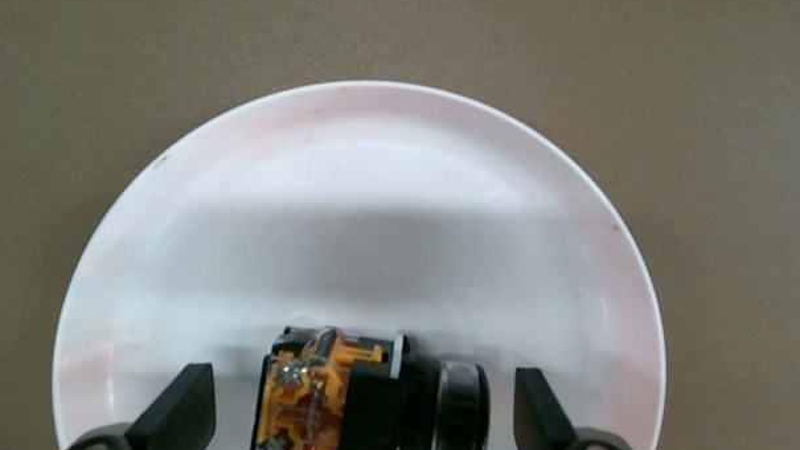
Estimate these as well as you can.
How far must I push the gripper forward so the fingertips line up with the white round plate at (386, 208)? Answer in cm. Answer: 1.1 centimetres
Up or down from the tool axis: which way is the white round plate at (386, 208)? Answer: Up
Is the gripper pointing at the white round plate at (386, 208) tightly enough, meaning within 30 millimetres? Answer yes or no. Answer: No
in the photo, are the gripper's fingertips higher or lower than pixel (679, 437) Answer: Higher
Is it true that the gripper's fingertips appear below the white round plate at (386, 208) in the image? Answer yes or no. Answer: Yes
